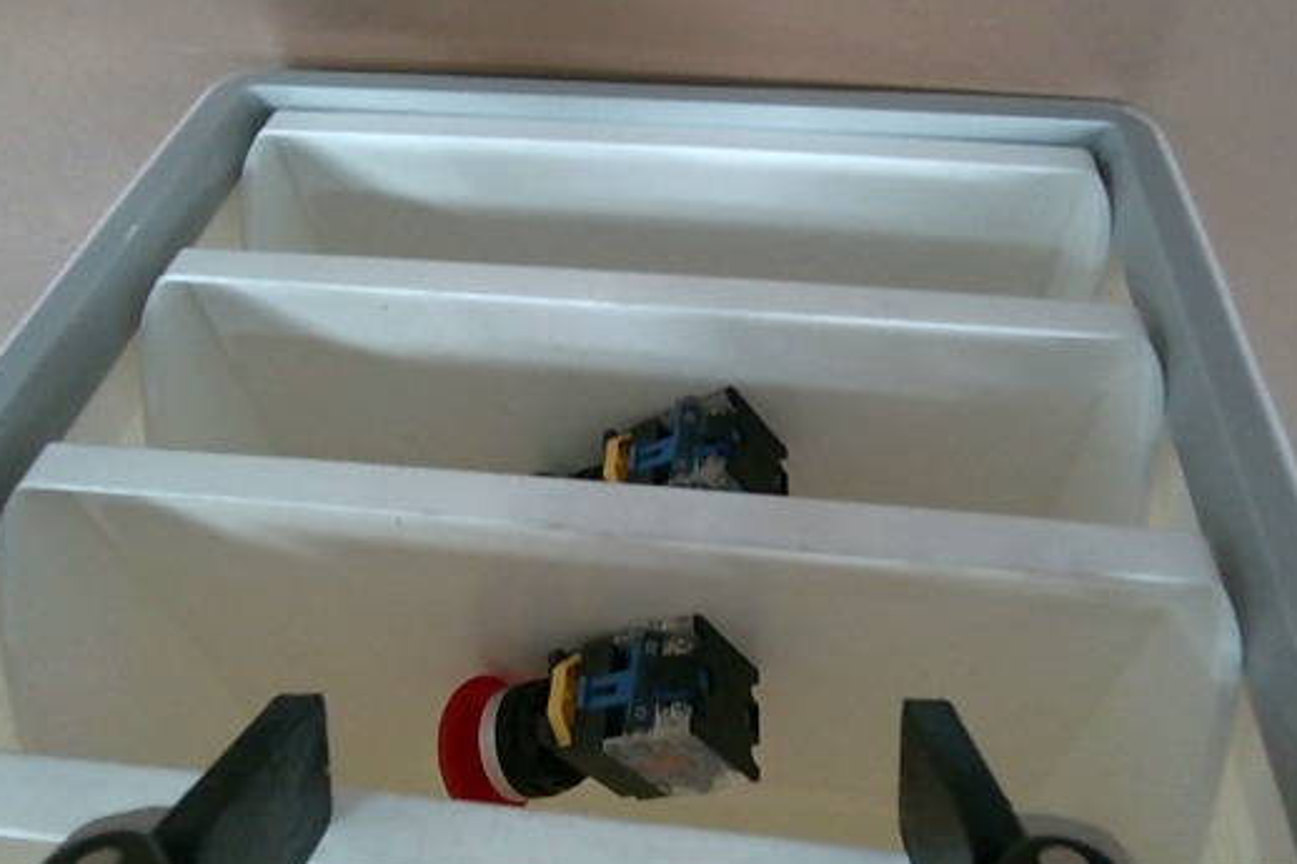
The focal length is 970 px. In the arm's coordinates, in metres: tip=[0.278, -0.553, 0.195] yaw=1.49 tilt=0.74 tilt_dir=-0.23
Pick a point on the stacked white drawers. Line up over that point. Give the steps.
Stacked white drawers: pixel (617, 527)
Spot straight below the gripper: (615, 753)
Gap right in the picture ≈ -0.008 m
Gap up in the picture ≈ -0.005 m, after correcting for the viewing angle (in raw pixels, the point is above the landing spot)
Picture right, in the arm's axes = (cos(yaw), sin(yaw)) = (cos(1.49), sin(1.49)) = (0.081, 0.997)
Picture up, in the arm's axes = (-sin(yaw), cos(yaw)) = (-0.997, 0.081)
Move = gap right × picture right + gap up × picture up = -0.008 × (0.081, 0.997) + (-0.005) × (-0.997, 0.081) = (0.004, -0.008) m
New position = tip + move = (0.278, -0.553) + (0.004, -0.008) = (0.282, -0.561) m
Length of the move = √(0.004² + (-0.008)²) = 0.009 m
Already lined up (within 0.02 m)? 0.009 < 0.02, so yes
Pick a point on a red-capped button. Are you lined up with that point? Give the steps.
Red-capped button: pixel (592, 707)
Spot straight below the gripper: (615, 753)
Gap right in the picture ≈ -0.015 m
Gap up in the picture ≈ -0.059 m, after correcting for the viewing angle (in raw pixels, the point is above the landing spot)
Picture right, in the arm's axes = (cos(yaw), sin(yaw)) = (cos(1.49), sin(1.49)) = (0.081, 0.997)
Picture up, in the arm's axes = (-sin(yaw), cos(yaw)) = (-0.997, 0.081)
Move = gap right × picture right + gap up × picture up = -0.015 × (0.081, 0.997) + (-0.059) × (-0.997, 0.081) = (0.058, -0.020) m
New position = tip + move = (0.278, -0.553) + (0.058, -0.020) = (0.336, -0.573) m
Length of the move = √(0.058² + (-0.020)²) = 0.061 m
Lined up (within 0.02 m)? 0.061 ≥ 0.02, so no
